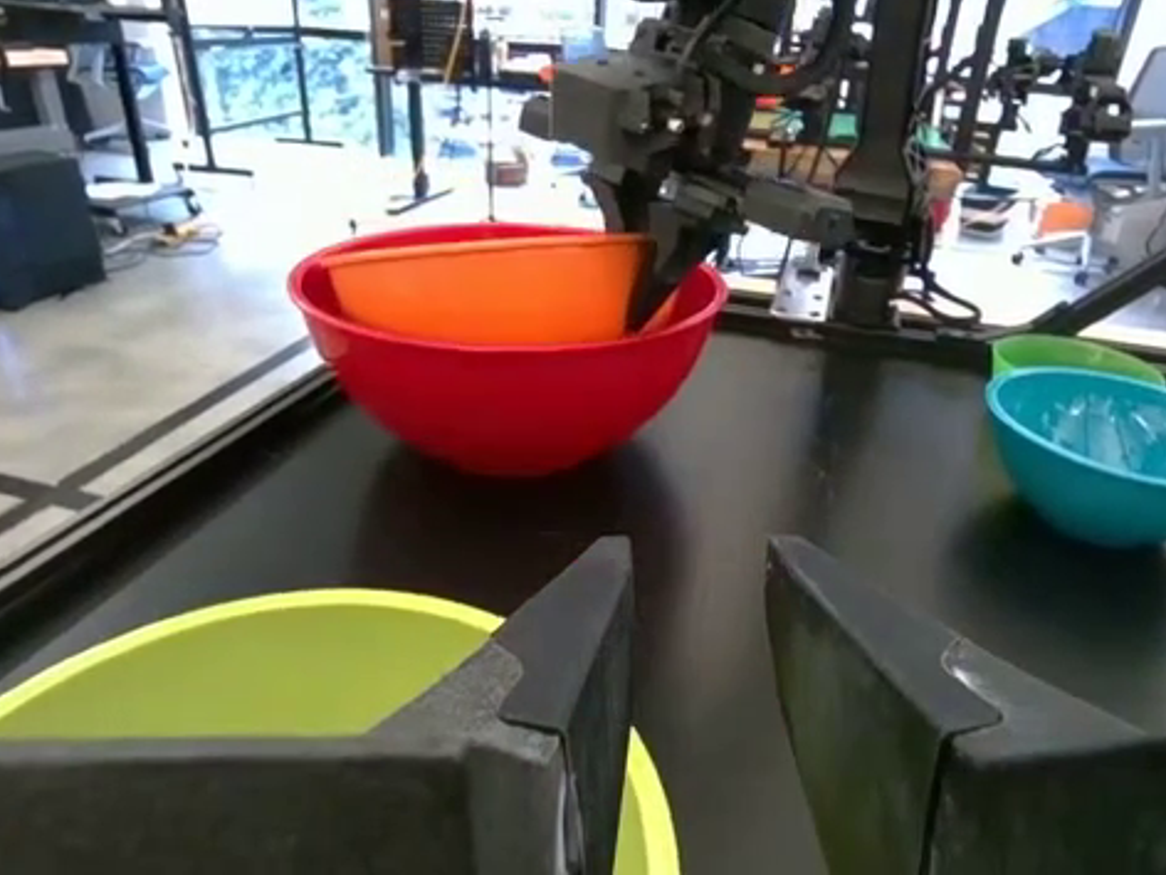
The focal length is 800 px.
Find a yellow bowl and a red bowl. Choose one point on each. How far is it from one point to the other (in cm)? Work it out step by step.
Yellow bowl: at (235, 668), depth ≈ 26.7 cm
Red bowl: at (505, 409), depth ≈ 39.8 cm
Offset across the image ≈ 11.6 cm
Depth offset = 39.8 - 26.7 = 13.1 cm
Distance = √(offset across the image² + depth offset²) = √(11.6² + 13.1²) = 17.5 cm
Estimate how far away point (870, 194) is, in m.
0.689
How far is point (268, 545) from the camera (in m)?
0.403
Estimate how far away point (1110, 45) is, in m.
2.697
